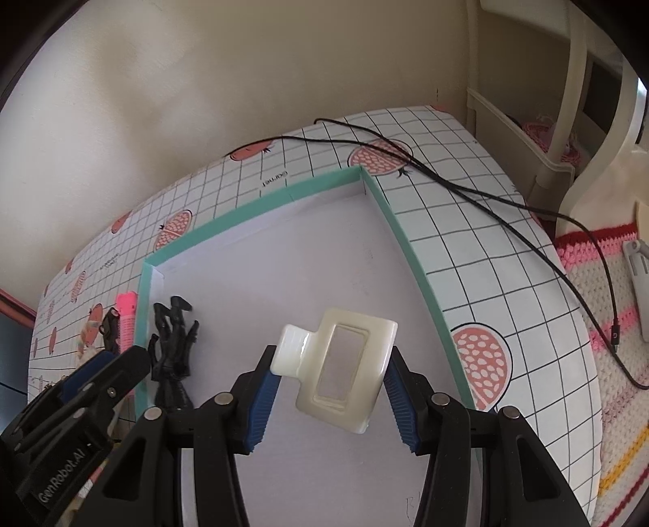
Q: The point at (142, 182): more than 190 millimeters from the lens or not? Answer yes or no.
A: Yes
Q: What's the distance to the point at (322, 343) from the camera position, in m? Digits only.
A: 0.105
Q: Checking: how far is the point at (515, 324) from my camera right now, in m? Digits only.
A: 0.131
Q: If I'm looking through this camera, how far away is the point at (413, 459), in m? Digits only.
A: 0.113
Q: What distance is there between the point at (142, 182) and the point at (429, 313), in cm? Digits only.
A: 52.2
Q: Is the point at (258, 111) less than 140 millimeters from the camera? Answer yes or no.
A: No
